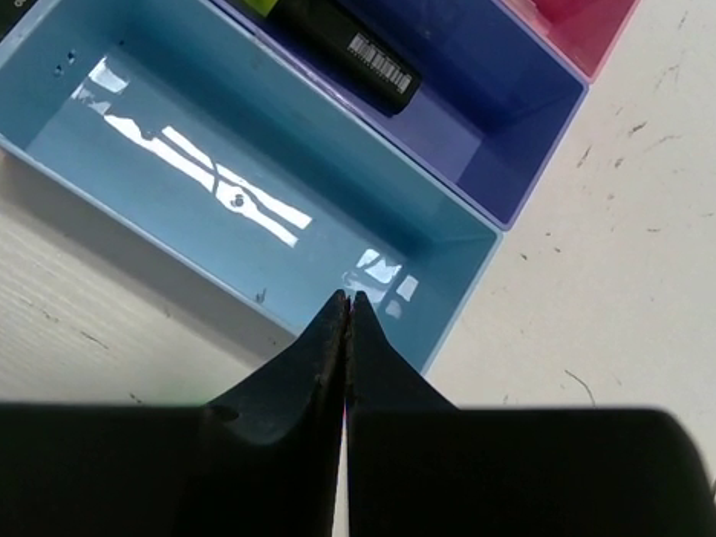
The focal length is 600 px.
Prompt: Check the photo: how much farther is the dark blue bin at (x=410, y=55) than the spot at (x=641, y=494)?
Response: Approx. 9.9 inches.

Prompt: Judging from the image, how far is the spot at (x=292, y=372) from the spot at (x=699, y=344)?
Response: Approx. 13.5 inches.

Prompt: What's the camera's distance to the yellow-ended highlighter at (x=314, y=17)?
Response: Approx. 10.0 inches.

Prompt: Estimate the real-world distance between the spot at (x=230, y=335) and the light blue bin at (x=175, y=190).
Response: Approx. 2.6 inches.

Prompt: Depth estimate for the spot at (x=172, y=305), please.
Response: Approx. 10.0 inches.

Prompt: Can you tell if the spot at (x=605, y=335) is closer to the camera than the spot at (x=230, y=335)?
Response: No.

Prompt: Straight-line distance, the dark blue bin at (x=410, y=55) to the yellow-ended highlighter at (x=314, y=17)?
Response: Approx. 2.1 inches.

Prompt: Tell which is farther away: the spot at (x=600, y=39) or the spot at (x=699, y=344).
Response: The spot at (x=699, y=344).

